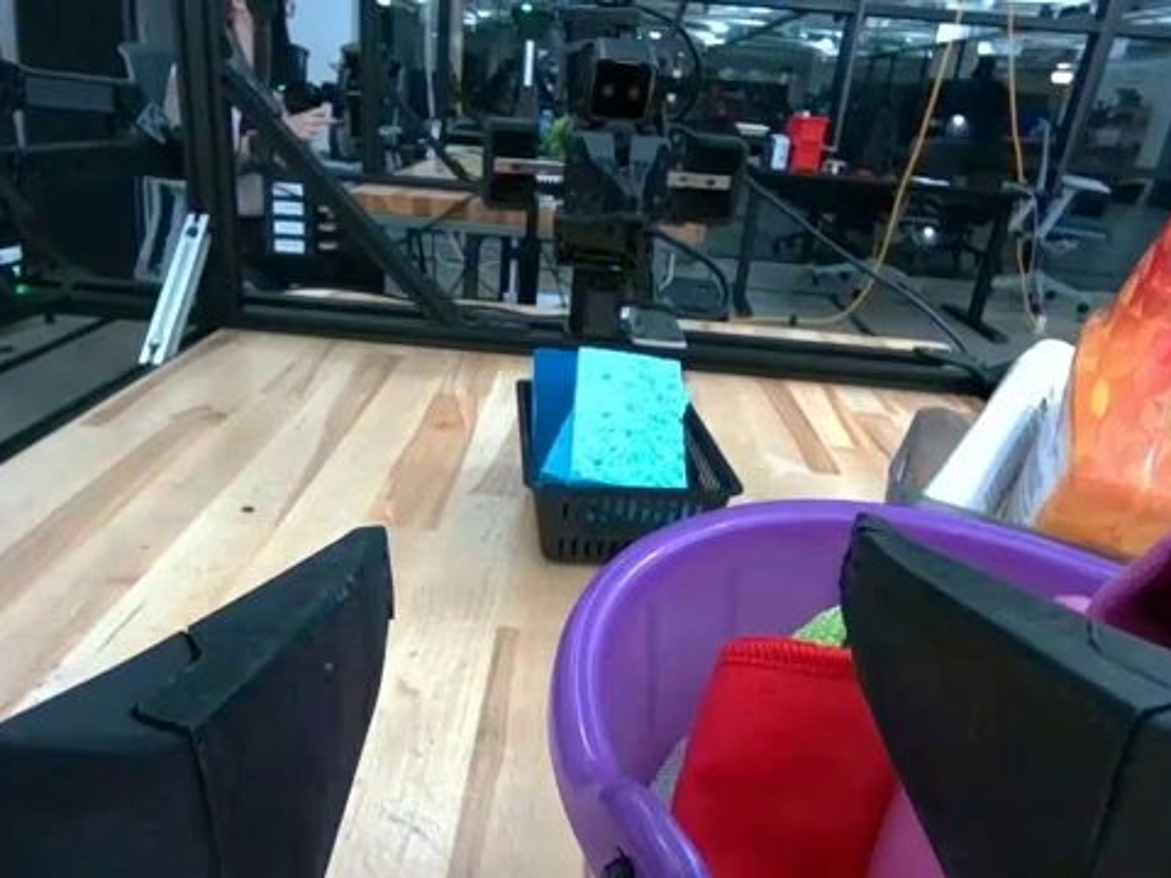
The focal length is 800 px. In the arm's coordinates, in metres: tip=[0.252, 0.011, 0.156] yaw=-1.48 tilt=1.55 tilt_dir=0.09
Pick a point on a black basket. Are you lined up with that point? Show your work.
Black basket: pixel (594, 520)
Spot straight below the gripper: (610, 800)
Gap right in the image: about 0.016 m (as if seen from straight overhead; perspective puts the point's pixel left of the landing spot)
Gap up in the image: about 0.278 m
Image right, in the arm's axes = (cos(yaw), sin(yaw)) = (cos(-1.48), sin(-1.48)) = (0.091, -0.996)
Image up, in the arm's axes = (-sin(yaw), cos(yaw)) = (0.996, 0.091)
Move = gap right * image right + gap up * image up = 0.016 * (0.091, -0.996) + 0.278 * (0.996, 0.091) = (0.278, 0.009) m
Target = tip + move = (0.252, 0.011) + (0.278, 0.009) = (0.530, 0.020) m
Distance to move = sqrt(0.278^2 + 0.009^2) = 0.278 m
Lined up (within 0.02 m)? 0.278 >= 0.02, so no
